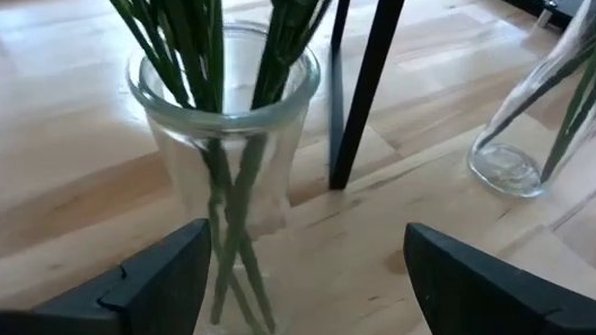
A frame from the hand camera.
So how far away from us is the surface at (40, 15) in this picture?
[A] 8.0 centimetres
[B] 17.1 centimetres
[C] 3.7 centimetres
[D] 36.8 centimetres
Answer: [D] 36.8 centimetres
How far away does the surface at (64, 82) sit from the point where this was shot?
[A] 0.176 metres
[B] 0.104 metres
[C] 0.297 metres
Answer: [C] 0.297 metres
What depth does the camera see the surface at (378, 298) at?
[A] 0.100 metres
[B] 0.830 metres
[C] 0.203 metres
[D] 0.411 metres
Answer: [C] 0.203 metres
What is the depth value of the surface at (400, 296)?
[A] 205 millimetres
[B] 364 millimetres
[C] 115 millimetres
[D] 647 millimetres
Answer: [A] 205 millimetres
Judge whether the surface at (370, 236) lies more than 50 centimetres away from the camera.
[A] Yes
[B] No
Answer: [B] No
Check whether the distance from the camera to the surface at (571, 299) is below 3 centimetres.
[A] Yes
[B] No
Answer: [B] No
